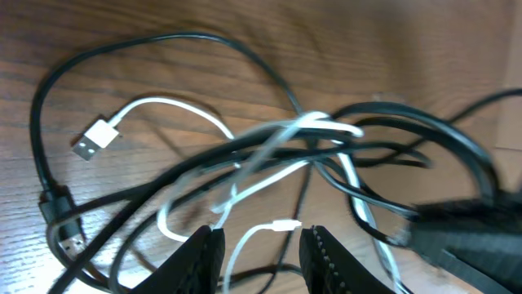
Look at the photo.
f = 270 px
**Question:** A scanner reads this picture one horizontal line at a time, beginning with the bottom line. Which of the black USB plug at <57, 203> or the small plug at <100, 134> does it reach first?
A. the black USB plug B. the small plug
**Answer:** A.

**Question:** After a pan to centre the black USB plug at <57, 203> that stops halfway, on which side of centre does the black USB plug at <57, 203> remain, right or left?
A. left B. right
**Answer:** A.

